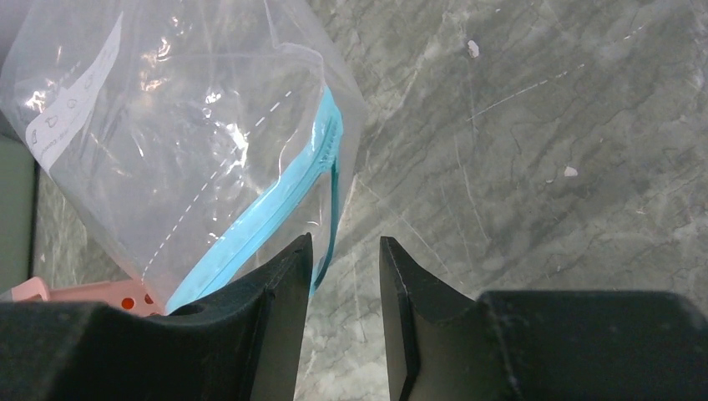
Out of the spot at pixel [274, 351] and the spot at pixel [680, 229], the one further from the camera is the spot at pixel [680, 229].
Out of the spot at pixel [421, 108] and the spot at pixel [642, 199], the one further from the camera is the spot at pixel [421, 108].
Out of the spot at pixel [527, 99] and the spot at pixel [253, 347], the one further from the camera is the spot at pixel [527, 99].
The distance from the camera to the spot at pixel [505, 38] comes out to 15cm.
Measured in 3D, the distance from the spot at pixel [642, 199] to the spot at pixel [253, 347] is 14cm.
